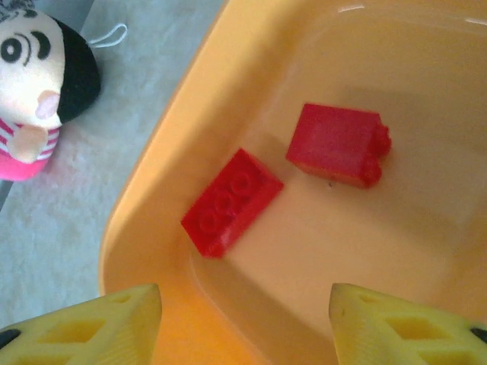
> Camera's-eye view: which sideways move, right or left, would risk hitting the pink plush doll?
Left.
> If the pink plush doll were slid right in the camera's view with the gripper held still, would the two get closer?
Yes.
